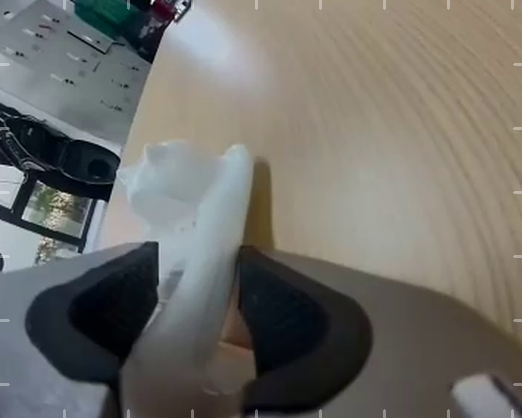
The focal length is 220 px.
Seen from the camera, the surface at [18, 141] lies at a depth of 832mm.
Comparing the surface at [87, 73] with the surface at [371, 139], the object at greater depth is the surface at [87, 73].
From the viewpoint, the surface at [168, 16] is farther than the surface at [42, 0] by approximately 1570mm.
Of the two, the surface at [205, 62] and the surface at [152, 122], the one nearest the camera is the surface at [205, 62].
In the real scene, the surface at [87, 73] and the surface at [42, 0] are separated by 968mm, point to point.
